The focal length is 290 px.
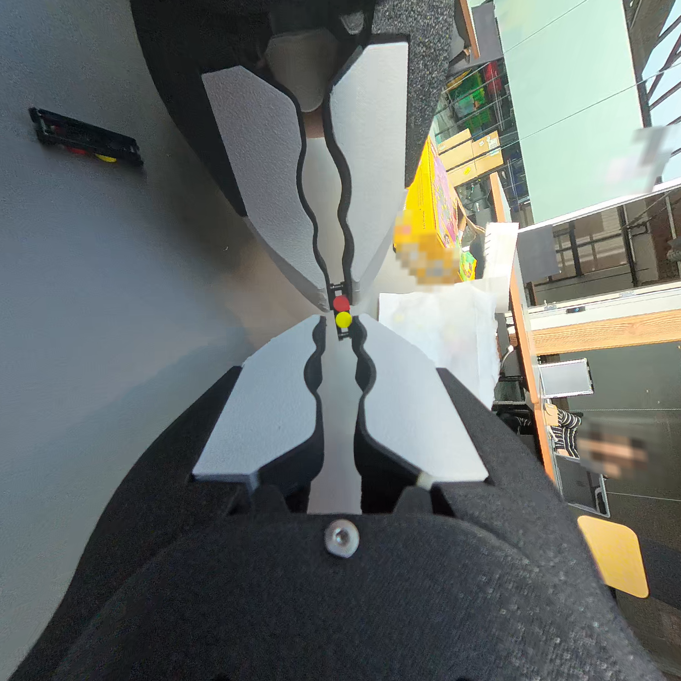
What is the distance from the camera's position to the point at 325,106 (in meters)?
0.09

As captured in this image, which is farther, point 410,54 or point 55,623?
point 410,54

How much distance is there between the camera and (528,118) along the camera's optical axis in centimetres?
307.4

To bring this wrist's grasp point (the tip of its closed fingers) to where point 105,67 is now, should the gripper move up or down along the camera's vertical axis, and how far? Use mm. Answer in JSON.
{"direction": "up", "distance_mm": 93}

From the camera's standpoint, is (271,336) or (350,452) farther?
(350,452)

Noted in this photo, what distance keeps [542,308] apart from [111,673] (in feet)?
13.42

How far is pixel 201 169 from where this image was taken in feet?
0.44

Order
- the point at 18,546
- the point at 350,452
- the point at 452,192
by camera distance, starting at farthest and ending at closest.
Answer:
the point at 452,192, the point at 350,452, the point at 18,546

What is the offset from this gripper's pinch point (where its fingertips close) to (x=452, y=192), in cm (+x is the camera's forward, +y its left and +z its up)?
(23.7, -14.9, 18.7)

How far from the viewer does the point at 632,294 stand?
2858 millimetres

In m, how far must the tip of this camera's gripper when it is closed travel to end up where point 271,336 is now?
0.04

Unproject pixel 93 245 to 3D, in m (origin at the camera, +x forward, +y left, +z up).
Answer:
(0.097, 0.084, 0.032)

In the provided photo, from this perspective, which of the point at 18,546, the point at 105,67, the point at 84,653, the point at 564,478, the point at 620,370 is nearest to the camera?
the point at 84,653

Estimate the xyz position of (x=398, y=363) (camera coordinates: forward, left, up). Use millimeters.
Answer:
(97, -20, -8)

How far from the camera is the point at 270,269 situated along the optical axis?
0.16 metres

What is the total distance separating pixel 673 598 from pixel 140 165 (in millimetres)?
2403

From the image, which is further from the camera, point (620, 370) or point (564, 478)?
point (620, 370)

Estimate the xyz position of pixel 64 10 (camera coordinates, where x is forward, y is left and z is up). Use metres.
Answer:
(0.100, 0.097, 0.116)

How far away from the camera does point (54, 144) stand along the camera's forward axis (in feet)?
0.30

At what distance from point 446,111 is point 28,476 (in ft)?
16.37

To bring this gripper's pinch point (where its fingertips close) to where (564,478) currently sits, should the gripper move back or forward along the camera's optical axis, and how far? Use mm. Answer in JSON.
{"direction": "forward", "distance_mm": 1636}

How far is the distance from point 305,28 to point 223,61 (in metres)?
0.03

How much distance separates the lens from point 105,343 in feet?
0.32

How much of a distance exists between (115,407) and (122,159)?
0.09 meters

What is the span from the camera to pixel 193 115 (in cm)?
9.1

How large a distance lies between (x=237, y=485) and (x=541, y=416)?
5.977 feet

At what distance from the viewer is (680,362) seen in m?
2.71
